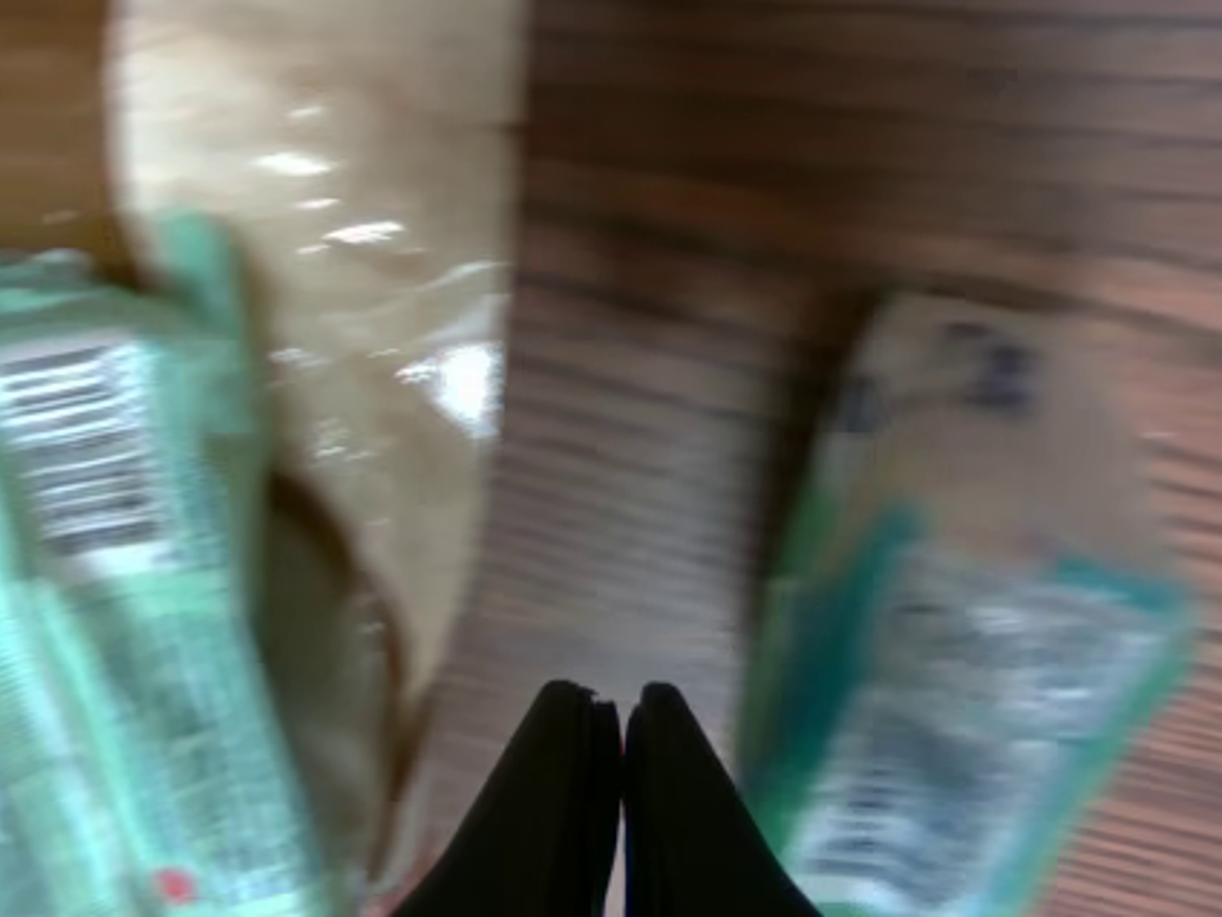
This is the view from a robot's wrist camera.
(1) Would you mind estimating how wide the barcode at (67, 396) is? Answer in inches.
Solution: 0.6 inches
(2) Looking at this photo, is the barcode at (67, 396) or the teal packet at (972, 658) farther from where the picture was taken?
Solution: the barcode
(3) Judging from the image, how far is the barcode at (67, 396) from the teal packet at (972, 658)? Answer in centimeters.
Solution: 9.5 centimeters
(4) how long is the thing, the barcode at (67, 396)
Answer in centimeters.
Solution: 2.3 centimeters
